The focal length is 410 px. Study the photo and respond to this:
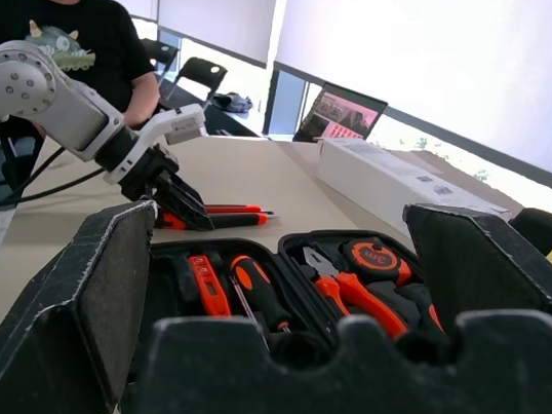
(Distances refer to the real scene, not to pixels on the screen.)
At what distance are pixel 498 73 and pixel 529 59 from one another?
0.212 ft

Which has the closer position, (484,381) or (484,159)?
(484,381)

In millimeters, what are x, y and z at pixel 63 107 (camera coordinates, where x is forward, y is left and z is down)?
(344, 185, -87)

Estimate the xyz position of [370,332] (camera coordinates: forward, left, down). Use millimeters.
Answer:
(52, -12, 16)

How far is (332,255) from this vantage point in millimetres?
400

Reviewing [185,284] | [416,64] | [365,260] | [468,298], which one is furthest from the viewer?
[416,64]

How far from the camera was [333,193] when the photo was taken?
60.7 cm

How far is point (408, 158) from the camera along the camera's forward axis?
2.715ft

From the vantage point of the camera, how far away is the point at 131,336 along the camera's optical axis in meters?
0.078

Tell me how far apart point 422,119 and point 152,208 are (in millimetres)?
1038

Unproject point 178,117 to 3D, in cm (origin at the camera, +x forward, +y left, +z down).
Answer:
(38.3, 9.3, -8.5)

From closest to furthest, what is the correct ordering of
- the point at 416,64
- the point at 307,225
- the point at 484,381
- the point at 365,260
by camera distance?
the point at 484,381, the point at 365,260, the point at 307,225, the point at 416,64

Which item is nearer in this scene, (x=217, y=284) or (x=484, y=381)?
(x=484, y=381)

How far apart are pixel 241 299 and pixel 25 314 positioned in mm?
268

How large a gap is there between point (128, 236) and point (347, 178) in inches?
20.93

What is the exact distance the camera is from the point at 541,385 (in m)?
0.044

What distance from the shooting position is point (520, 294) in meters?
0.064

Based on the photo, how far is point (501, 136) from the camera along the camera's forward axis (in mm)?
885

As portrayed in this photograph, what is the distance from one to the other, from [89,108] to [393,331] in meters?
0.315

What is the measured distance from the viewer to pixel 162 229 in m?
0.422

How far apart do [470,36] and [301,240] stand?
31.14 inches

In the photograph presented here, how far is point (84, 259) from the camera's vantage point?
6.4cm

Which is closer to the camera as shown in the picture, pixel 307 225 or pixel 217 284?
pixel 217 284
